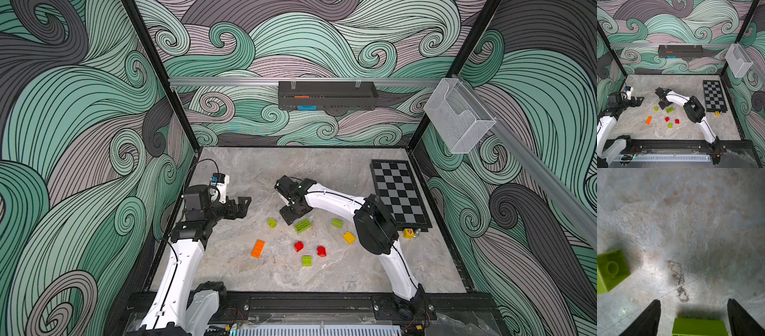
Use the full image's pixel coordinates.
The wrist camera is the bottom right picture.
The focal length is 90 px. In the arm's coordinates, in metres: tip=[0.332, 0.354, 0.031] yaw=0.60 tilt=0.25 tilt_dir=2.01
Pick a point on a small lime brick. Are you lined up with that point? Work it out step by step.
Small lime brick: pixel (601, 271)
Going straight down, the gripper lands at: (692, 288)
Gap right in the image ~ -0.085 m
Gap up in the image ~ 0.034 m
Image right, in the arm's axes = (cos(yaw), sin(yaw)) = (cos(0.60), sin(0.60)) = (0.825, 0.565)
Image up, in the arm's axes = (-sin(yaw), cos(yaw)) = (-0.565, 0.825)
Move = gap right * image right + gap up * image up = -0.085 * (0.825, 0.565) + 0.034 * (-0.565, 0.825) = (-0.089, -0.020) m
New position = tip + move = (0.332, 0.354) + (-0.089, -0.020) = (0.243, 0.334) m
Distance to move = sqrt((-0.089)**2 + (-0.020)**2) = 0.091 m
Lined up (within 0.02 m)? 0.091 >= 0.02, so no
